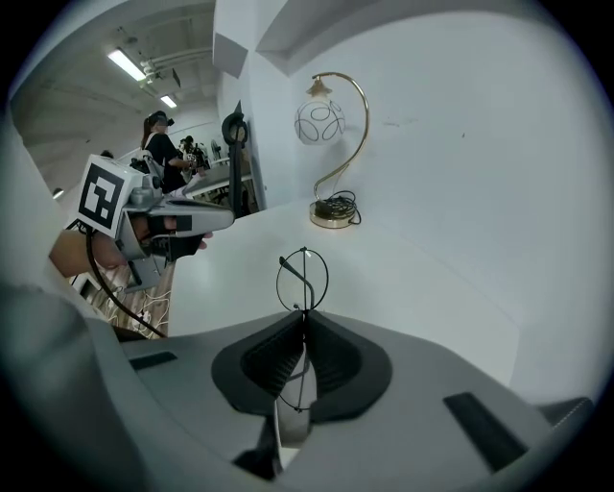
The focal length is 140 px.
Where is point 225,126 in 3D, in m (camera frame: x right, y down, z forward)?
(-0.395, -0.567, 0.531)

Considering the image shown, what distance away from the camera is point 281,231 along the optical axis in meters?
0.425

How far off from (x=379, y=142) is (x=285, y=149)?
549 millimetres

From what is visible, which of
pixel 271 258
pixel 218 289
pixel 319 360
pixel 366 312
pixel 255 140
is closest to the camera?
pixel 319 360

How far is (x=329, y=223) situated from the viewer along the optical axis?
0.419 m

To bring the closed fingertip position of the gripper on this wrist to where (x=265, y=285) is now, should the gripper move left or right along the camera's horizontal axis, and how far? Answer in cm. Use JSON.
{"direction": "left", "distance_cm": 7.8}

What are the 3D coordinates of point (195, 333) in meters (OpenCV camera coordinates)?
(-0.198, 0.158, 0.192)

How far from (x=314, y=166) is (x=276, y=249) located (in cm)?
45.8

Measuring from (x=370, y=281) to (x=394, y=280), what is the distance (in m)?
0.053

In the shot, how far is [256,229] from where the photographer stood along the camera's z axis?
43.9 centimetres

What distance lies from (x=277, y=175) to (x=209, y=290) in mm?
699

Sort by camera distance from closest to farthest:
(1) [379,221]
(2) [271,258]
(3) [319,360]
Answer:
(3) [319,360], (2) [271,258], (1) [379,221]

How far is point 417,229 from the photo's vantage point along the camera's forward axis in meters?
0.324

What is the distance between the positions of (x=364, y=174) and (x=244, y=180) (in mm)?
1219

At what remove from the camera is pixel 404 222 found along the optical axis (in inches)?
13.88

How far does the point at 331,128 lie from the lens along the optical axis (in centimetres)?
28.6

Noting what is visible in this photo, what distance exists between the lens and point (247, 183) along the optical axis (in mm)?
1292

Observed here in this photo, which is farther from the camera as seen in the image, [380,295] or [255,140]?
[255,140]

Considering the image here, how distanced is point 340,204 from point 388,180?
0.527 feet

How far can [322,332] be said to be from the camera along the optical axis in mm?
86

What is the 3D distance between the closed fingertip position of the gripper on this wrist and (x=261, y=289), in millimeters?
190

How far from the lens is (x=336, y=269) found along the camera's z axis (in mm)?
305

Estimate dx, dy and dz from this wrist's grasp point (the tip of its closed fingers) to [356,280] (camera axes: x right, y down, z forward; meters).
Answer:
(0.105, 0.020, 0.174)

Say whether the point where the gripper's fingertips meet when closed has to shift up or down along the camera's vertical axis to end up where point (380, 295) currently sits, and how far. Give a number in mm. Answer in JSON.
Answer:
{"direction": "down", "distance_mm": 44}

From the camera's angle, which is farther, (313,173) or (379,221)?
(313,173)

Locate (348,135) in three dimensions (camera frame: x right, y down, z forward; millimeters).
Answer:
(131, -346, 394)
